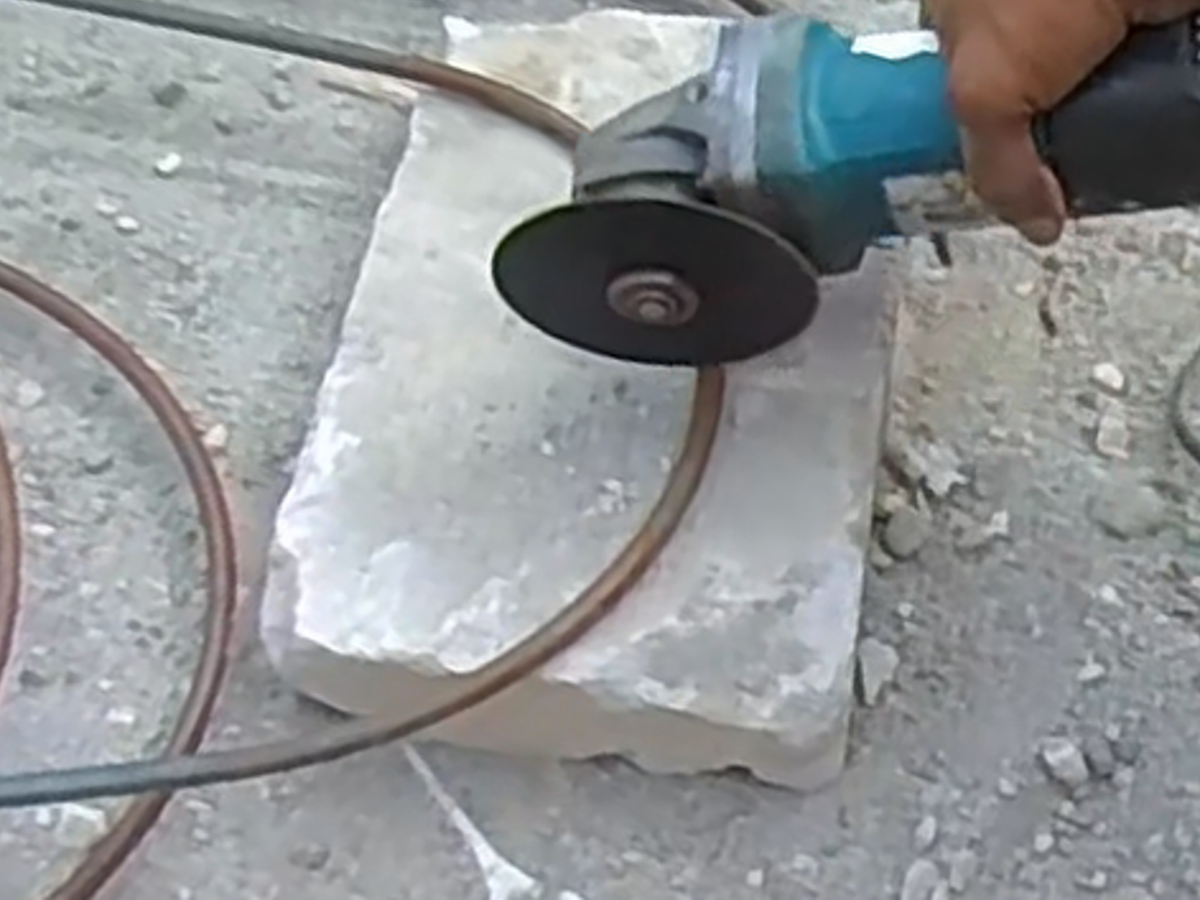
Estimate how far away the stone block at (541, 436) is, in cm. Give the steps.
Edge pixels: (580, 13), (580, 758)
Real size ≈ 27.8 cm
Size in the image = 758 - 13 = 745 px
Focal length ≈ 1730 px
Depth = focal length × real size / size in the image = 1730 × 27.8 / 745 = 64.6 cm
